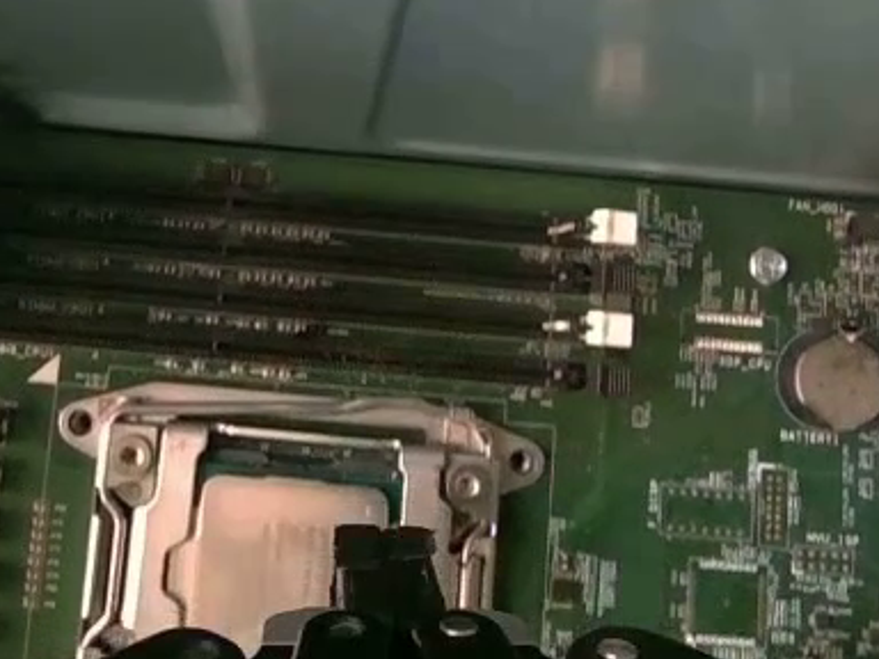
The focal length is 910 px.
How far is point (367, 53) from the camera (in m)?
0.140
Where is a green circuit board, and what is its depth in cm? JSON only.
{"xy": [713, 506], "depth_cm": 19.3}
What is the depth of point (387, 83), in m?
0.154
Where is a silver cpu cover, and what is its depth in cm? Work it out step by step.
Location: (225, 483)
Edge pixels: (91, 522), (496, 506)
Apparent size = √((496 - 91)² + (522 - 506)²) = 405 px
Real size ≈ 8.3 cm
Depth = focal length × real size / apparent size = 910 × 8.3 / 405 = 18.6 cm
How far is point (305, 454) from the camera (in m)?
0.192
